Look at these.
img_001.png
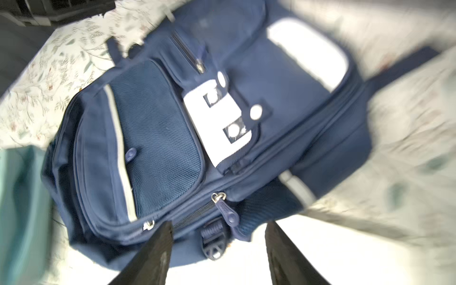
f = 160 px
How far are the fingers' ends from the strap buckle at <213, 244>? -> 8 cm
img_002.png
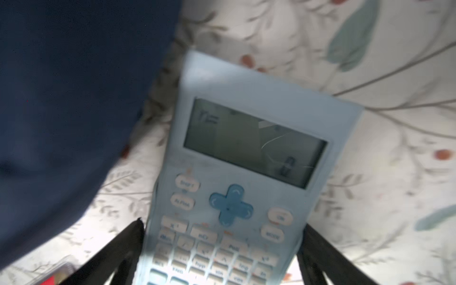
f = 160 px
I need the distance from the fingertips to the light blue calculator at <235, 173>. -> 4 cm
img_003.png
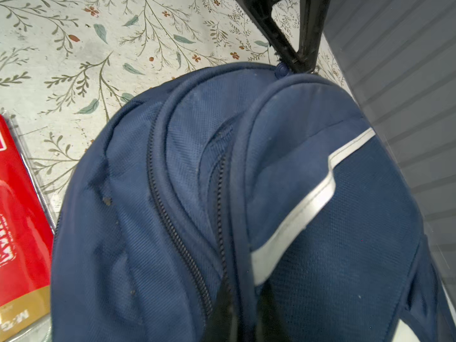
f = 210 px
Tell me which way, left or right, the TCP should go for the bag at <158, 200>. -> Left
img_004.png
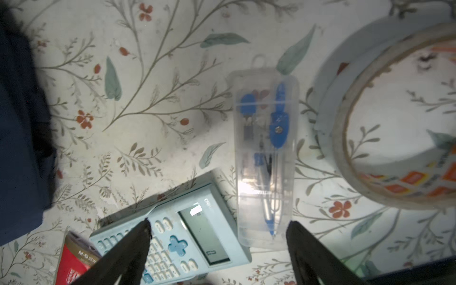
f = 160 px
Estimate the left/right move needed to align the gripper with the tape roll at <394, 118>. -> Right 11 cm
